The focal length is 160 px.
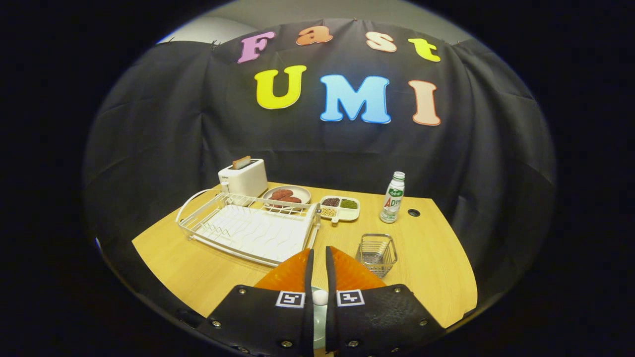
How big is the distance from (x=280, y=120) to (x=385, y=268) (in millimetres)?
835

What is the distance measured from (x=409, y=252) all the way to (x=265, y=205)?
528mm

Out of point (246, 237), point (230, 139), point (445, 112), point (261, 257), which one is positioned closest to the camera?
point (261, 257)

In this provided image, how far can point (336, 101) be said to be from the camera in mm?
684

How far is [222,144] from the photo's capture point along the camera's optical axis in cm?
83.3

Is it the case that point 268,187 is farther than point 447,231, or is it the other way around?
point 268,187

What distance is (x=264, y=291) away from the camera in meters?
0.06

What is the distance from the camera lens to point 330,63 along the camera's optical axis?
59.6cm

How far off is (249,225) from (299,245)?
0.21 m

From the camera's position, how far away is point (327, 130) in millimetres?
751

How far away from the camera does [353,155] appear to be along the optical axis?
77.7 cm

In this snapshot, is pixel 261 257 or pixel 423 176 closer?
pixel 261 257

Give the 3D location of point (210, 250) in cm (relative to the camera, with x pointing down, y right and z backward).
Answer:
(21.4, -31.7, -34.4)

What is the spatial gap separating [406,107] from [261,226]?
2.799 ft

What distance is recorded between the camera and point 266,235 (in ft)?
1.43

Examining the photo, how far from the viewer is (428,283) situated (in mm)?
250

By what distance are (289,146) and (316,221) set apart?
50.3cm

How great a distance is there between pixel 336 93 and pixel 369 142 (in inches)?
12.65

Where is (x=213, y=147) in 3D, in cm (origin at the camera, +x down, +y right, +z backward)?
(-26.7, -67.2, -82.3)

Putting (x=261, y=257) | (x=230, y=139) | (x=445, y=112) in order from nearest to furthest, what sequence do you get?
(x=261, y=257) < (x=445, y=112) < (x=230, y=139)

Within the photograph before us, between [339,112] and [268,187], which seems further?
[268,187]

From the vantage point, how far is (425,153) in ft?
2.29

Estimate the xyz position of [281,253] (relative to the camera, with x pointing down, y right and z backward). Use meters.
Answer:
(0.201, -0.104, -0.376)
